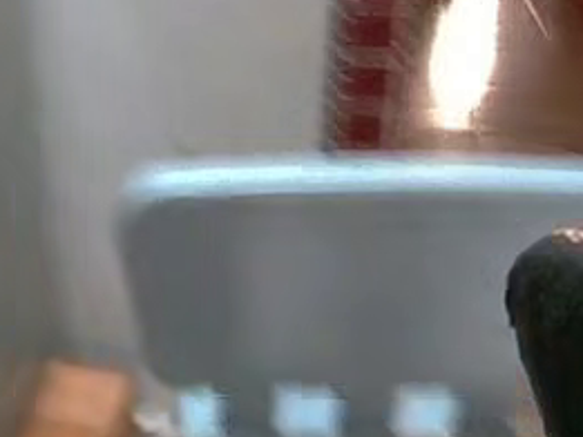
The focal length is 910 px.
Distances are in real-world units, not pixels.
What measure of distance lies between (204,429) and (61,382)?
422 mm

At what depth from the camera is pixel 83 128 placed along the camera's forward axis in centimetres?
93.6

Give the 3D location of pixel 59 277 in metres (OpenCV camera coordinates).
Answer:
(-0.271, 0.070, 1.035)

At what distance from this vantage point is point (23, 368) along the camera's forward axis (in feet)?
3.158

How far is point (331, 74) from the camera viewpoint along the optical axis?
35.10 inches

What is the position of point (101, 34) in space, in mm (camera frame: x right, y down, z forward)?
(-190, -184, 890)

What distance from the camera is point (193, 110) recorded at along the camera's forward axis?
36.35 inches

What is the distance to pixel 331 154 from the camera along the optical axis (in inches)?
36.50

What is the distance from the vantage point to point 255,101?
919 mm

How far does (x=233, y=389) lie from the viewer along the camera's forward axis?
2.141 ft

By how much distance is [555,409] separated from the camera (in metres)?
0.099

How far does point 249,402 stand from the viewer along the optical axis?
0.662 m

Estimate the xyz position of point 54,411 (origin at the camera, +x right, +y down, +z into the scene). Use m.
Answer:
(-0.269, 0.220, 1.006)
